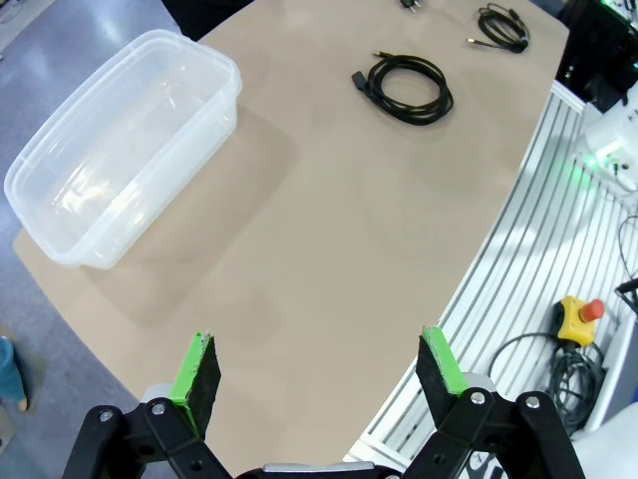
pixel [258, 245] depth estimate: 46.3 cm
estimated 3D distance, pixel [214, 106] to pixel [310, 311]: 27.5 cm
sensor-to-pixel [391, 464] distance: 51.8 cm
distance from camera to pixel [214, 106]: 39.7 cm
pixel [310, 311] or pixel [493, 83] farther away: pixel [493, 83]
